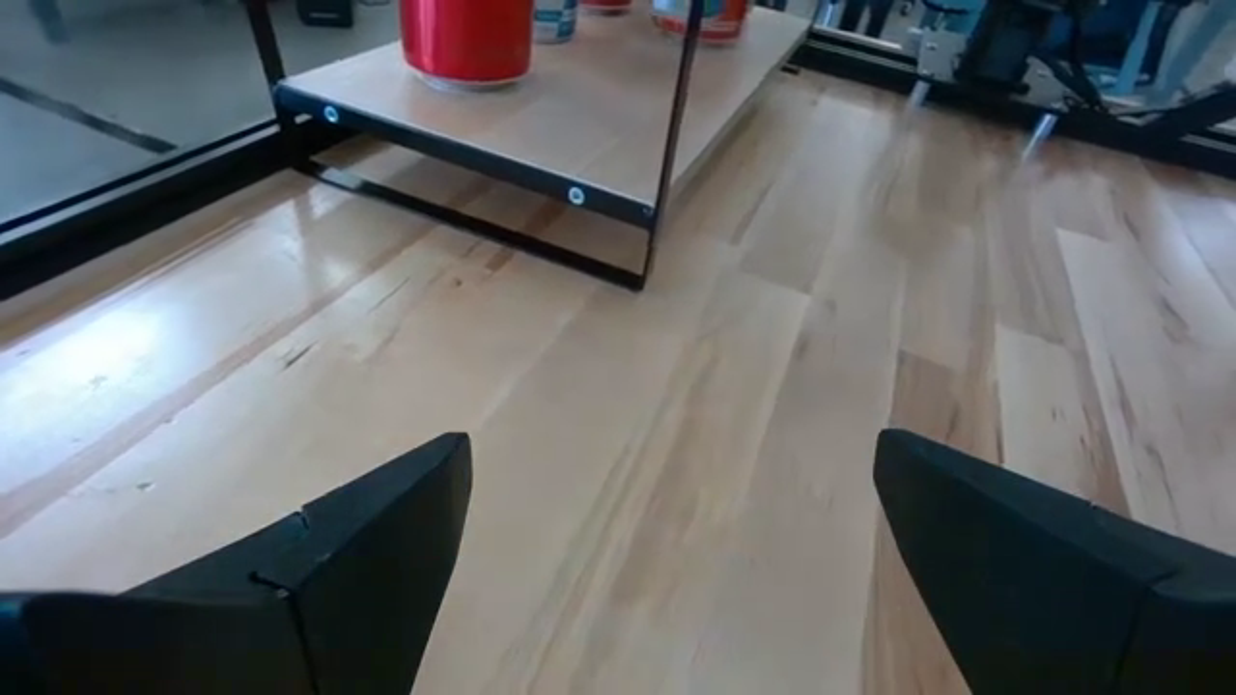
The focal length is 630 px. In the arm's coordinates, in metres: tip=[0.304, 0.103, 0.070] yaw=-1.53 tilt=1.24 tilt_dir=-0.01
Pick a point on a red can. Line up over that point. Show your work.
Red can: at (466, 35)
Where the gripper would land: (619, 673)
Offset right in the picture ≈ -0.087 m
Offset up in the picture ≈ 0.255 m
Picture right, in the arm's axes = (cos(yaw), sin(yaw)) = (cos(-1.53), sin(-1.53)) = (0.041, -0.999)
Picture up, in the arm's axes = (-sin(yaw), cos(yaw)) = (0.999, 0.041)
Move = offset right * picture right + offset up * picture up = -0.087 * (0.041, -0.999) + 0.255 * (0.999, 0.041) = (0.251, 0.097) m
Target = tip + move = (0.304, 0.103) + (0.251, 0.097) = (0.555, 0.200) m
Distance to move = sqrt(0.251^2 + 0.097^2) = 0.269 m
Already lined up (within 0.02 m)? 0.269 >= 0.02, so no
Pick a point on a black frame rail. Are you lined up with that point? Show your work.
Black frame rail: at (298, 103)
Where the gripper would land: (619, 673)
Offset right in the picture ≈ -0.164 m
Offset up in the picture ≈ 0.235 m
Picture right, in the arm's axes = (cos(yaw), sin(yaw)) = (cos(-1.53), sin(-1.53)) = (0.041, -0.999)
Picture up, in the arm's axes = (-sin(yaw), cos(yaw)) = (0.999, 0.041)
Move = offset right * picture right + offset up * picture up = -0.164 * (0.041, -0.999) + 0.235 * (0.999, 0.041) = (0.228, 0.173) m
Target = tip + move = (0.304, 0.103) + (0.228, 0.173) = (0.532, 0.276) m
Distance to move = sqrt(0.228^2 + 0.173^2) = 0.286 m
Lined up (within 0.02 m)? 0.286 >= 0.02, so no
